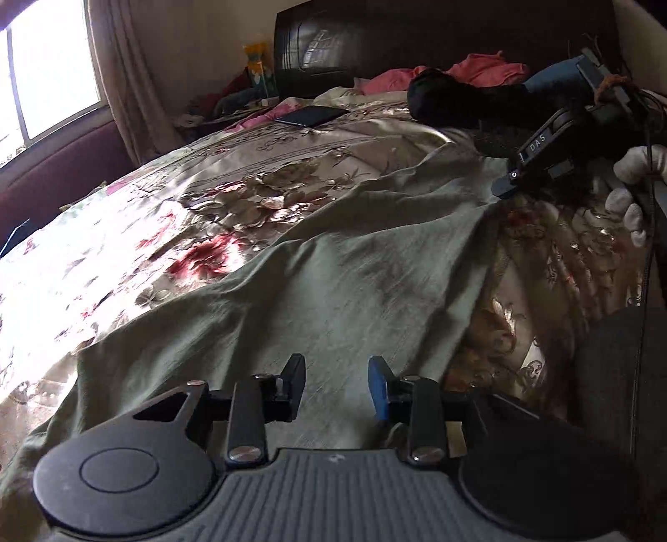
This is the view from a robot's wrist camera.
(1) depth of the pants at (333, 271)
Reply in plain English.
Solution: The pants at (333, 271) sits 0.253 m from the camera.
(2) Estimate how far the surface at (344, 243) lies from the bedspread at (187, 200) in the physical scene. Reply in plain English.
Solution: The real-world distance between the bedspread at (187, 200) and the surface at (344, 243) is approximately 0.317 m.
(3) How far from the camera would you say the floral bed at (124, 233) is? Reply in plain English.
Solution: In this image, the depth of the floral bed at (124, 233) is roughly 0.429 m.
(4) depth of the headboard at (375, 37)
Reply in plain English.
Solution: From where the picture was taken, the headboard at (375, 37) is about 0.950 m away.
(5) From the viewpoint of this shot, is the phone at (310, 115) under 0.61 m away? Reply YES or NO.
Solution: NO
